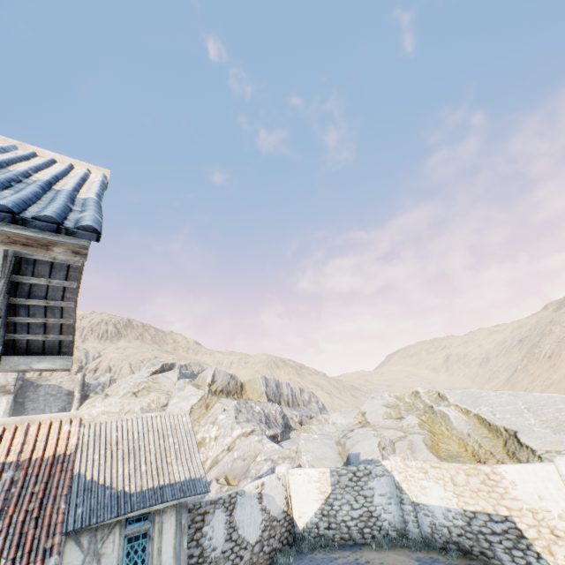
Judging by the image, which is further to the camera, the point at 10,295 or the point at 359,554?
the point at 359,554

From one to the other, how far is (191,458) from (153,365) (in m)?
42.9

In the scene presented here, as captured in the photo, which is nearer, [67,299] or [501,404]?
[67,299]

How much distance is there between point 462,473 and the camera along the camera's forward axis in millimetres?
11180

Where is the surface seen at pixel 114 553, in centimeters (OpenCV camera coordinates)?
(-522, 840, 877)

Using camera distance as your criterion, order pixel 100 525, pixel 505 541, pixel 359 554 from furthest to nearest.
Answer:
pixel 359 554 → pixel 505 541 → pixel 100 525

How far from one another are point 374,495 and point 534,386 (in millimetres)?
65039

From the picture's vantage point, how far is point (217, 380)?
116 ft

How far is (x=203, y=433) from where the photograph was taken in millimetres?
24578

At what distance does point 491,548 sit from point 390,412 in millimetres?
11716

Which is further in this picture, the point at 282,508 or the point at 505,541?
the point at 282,508

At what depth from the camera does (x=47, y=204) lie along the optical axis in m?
2.54

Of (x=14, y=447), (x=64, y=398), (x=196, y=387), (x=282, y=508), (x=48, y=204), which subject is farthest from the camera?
(x=64, y=398)

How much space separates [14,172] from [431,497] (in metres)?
16.4

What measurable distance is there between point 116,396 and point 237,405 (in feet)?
67.0

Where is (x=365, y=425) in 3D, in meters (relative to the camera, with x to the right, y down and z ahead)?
(6.55, 11.39, 22.42)

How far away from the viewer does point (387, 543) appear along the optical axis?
1202 cm

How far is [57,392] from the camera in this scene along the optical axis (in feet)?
122

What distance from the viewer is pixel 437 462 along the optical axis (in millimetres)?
12062

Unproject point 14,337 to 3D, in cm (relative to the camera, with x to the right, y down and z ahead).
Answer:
(-489, 101, 515)

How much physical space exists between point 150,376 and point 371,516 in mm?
37146

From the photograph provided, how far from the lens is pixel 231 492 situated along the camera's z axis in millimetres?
12219

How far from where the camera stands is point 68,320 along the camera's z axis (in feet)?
18.0
